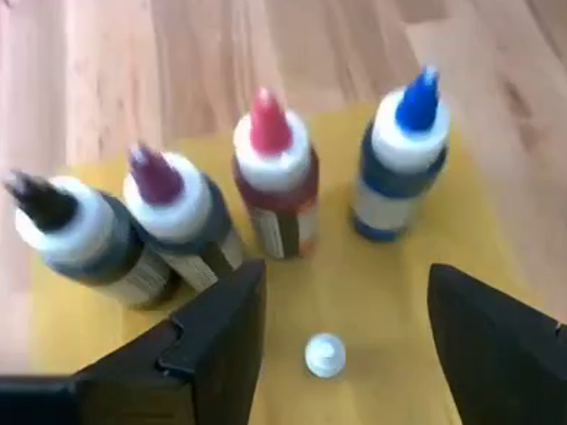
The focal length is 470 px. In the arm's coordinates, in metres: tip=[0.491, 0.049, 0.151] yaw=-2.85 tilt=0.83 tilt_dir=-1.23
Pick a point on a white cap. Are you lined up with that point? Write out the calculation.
White cap: pixel (326, 351)
Where the gripper would land if it went straight down: (351, 370)
Error right in the image ≈ -0.011 m
Error up in the image ≈ 0.002 m
Image right, in the arm's axes = (cos(yaw), sin(yaw)) = (cos(-2.85), sin(-2.85)) = (-0.958, -0.287)
Image up, in the arm's axes = (-sin(yaw), cos(yaw)) = (0.287, -0.958)
Move = error right * image right + error up * image up = -0.011 * (-0.958, -0.287) + 0.002 * (0.287, -0.958) = (0.011, 0.001) m
New position = tip + move = (0.491, 0.049) + (0.011, 0.001) = (0.502, 0.050) m
Length of the move = sqrt(0.011^2 + 0.001^2) = 0.011 m
Lined up (within 0.02 m)? 0.011 < 0.02, so yes
